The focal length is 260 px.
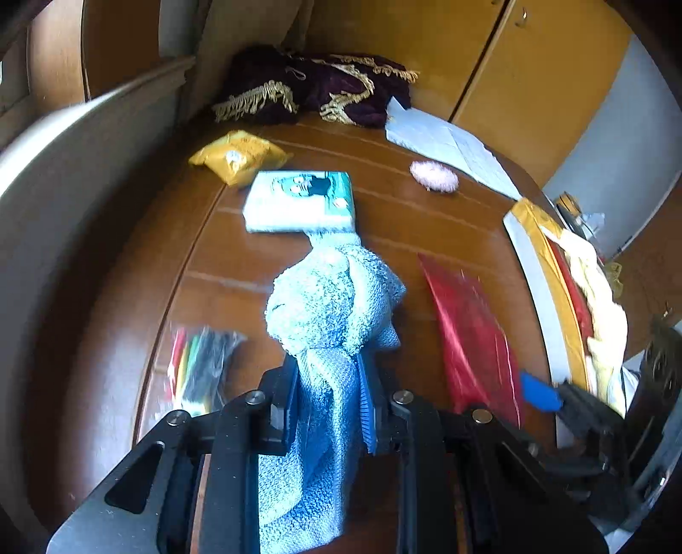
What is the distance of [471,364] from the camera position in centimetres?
12.7

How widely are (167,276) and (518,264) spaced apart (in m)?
0.348

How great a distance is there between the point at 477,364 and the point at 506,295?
131mm

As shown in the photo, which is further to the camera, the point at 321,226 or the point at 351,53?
the point at 351,53

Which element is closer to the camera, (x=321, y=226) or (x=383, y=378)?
(x=383, y=378)

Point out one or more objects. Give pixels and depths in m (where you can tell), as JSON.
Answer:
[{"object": "white-and-teal tissue pack", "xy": [301, 200], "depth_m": 0.175}, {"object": "light blue terry towel", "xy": [333, 298]}]

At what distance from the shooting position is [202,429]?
0.225 feet

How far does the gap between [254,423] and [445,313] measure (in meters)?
0.121

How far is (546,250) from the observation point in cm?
20.3

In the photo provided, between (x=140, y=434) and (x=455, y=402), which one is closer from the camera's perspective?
(x=140, y=434)

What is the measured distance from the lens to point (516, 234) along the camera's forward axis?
0.257 metres

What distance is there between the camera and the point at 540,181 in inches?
23.37

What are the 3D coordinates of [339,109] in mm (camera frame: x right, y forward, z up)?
(16, 320, 244)

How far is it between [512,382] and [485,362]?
31mm

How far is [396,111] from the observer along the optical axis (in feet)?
1.413

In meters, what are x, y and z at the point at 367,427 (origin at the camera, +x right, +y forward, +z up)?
(0.013, 0.075, -0.048)

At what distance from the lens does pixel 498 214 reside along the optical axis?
12.07 inches

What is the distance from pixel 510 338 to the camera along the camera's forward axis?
0.613ft
